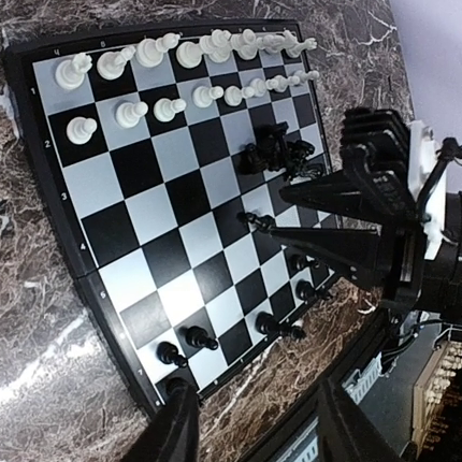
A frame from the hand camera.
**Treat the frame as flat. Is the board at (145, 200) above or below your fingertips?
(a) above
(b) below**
(a) above

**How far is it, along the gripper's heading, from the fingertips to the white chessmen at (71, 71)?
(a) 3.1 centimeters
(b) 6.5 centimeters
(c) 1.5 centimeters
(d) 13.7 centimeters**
(d) 13.7 centimeters

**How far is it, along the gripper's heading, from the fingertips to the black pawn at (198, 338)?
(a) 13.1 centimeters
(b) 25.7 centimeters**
(a) 13.1 centimeters

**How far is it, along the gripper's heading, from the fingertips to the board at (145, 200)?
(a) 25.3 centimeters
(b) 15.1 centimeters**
(b) 15.1 centimeters

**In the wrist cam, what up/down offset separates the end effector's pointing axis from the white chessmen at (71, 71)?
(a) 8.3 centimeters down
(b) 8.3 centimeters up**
(b) 8.3 centimeters up

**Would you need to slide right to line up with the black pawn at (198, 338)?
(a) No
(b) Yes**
(a) No

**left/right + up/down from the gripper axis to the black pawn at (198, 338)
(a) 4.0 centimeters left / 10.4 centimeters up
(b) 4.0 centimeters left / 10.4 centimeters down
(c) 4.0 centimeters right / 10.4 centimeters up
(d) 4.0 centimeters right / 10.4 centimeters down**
(b) 4.0 centimeters left / 10.4 centimeters down

